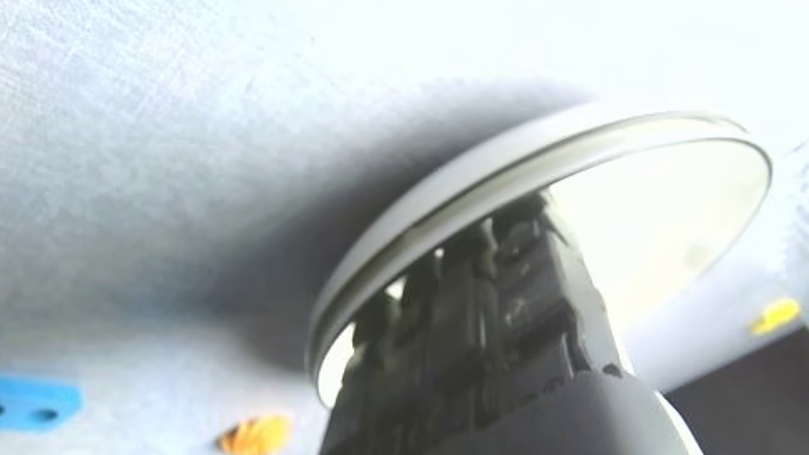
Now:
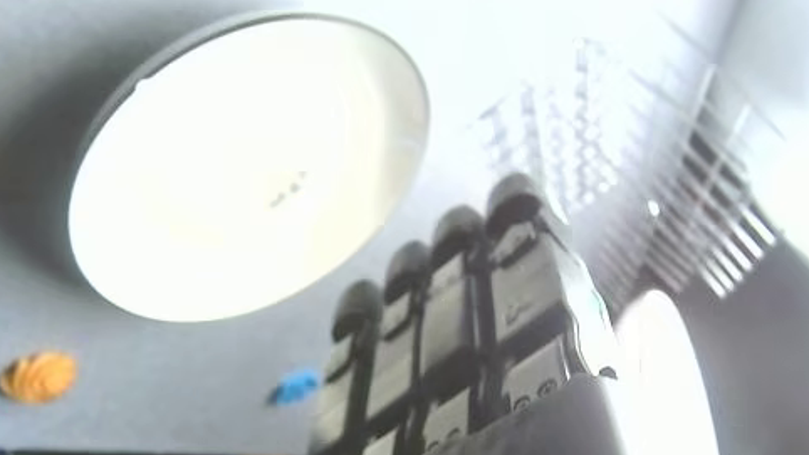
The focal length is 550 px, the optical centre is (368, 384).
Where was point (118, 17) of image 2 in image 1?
[385, 130]
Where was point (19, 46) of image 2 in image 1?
[274, 179]
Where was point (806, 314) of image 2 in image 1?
out of view
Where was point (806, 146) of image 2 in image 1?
out of view
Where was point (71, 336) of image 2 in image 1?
[288, 402]
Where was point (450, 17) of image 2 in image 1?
[799, 49]
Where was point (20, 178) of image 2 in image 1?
[261, 293]
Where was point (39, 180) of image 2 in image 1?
[278, 291]
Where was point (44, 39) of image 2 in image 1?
[301, 167]
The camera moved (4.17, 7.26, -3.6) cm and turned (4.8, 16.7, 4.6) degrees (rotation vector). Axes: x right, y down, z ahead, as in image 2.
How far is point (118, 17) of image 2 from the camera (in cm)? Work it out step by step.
Same point in image 1: (385, 130)
Lens distortion: small
Corrected for the turn = (385, 130) rotated by (-4.8, -16.7, -4.6) degrees = (205, 181)
Parallax in y = 181 - 17 = 164 px
Pixels from centre = 181 - 384 = -203 px
Depth = (focal length · move down - pixels from centre · move ahead) / parallax = (550 · 7.26 - (-203) · (-3.6)) / 164 = (3993 - 730.8) / 164 = 3262.2 / 164 = 19.9 cm
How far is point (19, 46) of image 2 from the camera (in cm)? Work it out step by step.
Same point in image 1: (274, 179)
Lens distortion: small
Corrected for the turn = (274, 179) rotated by (-4.8, -16.7, -4.6) degrees = (84, 228)
Parallax in y = 228 - 46 = 182 px
Pixels from centre = 228 - 384 = -156 px
Depth = (focal length · move down - pixels from centre · move ahead) / parallax = (550 · 7.26 - (-156) · (-3.6)) / 182 = (3993 - 561.6) / 182 = 3431.4 / 182 = 18.9 cm
